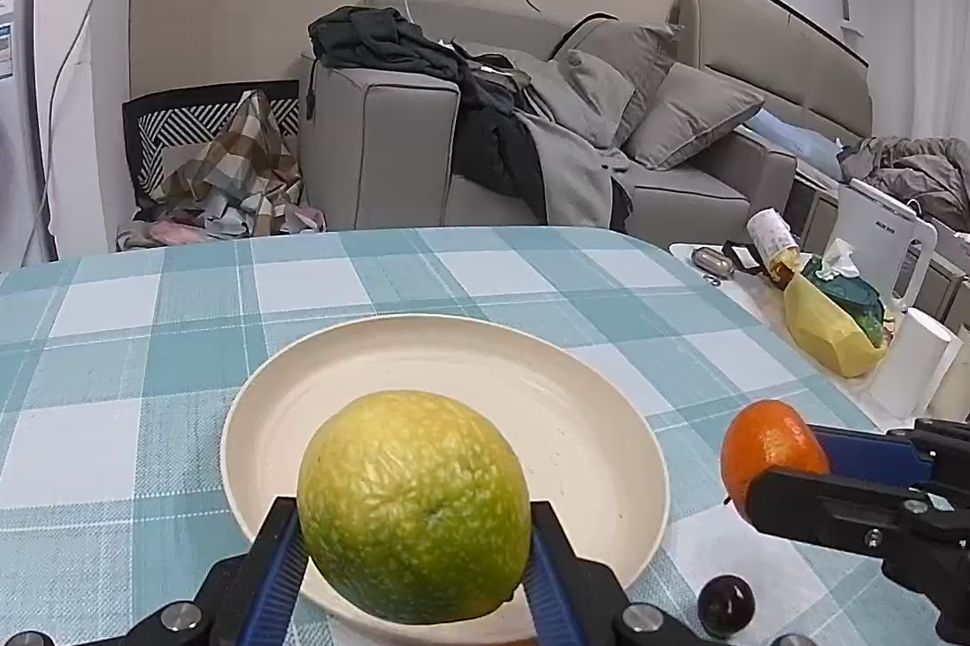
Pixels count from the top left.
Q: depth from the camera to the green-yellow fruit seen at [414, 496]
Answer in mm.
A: 92 mm.
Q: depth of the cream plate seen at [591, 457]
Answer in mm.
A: 262 mm.
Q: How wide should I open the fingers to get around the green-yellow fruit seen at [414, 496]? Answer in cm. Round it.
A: 4 cm.
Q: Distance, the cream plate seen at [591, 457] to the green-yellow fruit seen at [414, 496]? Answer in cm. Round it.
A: 19 cm.
